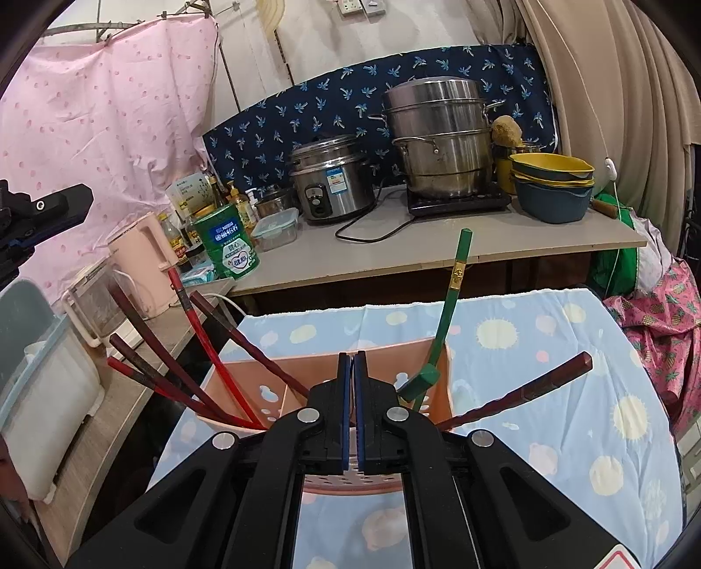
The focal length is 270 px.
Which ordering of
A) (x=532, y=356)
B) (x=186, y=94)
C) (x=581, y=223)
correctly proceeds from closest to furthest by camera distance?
(x=532, y=356) < (x=581, y=223) < (x=186, y=94)

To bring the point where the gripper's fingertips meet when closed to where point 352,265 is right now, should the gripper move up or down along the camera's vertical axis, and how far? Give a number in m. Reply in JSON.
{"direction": "up", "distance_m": 0.099}

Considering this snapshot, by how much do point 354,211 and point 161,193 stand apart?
0.786 meters

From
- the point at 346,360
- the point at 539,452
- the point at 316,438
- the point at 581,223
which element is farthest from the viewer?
the point at 581,223

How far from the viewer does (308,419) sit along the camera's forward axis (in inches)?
2.93

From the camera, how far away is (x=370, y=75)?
2.437 feet

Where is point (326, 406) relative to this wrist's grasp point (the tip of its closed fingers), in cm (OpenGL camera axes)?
(-1.0, -0.1, 4.3)

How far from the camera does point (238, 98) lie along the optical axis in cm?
92.7

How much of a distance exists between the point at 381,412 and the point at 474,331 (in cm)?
32.5

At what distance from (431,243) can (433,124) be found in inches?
11.66

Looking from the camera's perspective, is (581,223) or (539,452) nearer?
(539,452)

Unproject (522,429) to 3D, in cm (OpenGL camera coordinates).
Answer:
(18.1, -14.4, -22.2)

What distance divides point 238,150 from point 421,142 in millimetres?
837

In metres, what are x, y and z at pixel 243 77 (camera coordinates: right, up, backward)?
(-0.492, 0.983, -0.863)

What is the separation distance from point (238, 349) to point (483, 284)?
578 mm

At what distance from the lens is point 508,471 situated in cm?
5.0

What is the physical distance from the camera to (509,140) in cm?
60.4

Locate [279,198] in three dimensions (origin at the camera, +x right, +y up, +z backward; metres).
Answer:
(-0.275, 0.359, -0.954)

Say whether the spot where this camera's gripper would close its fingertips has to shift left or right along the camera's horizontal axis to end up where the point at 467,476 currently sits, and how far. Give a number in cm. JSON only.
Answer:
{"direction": "right", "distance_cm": 3.1}

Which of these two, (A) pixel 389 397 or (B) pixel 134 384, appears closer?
(A) pixel 389 397

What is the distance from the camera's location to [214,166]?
1.055 m

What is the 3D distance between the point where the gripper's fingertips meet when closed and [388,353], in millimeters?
68

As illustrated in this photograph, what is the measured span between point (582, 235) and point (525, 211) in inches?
7.16

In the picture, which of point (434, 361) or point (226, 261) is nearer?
point (434, 361)

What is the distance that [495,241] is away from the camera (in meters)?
0.510

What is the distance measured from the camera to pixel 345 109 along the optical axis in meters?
0.839

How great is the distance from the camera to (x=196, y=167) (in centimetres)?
99.4
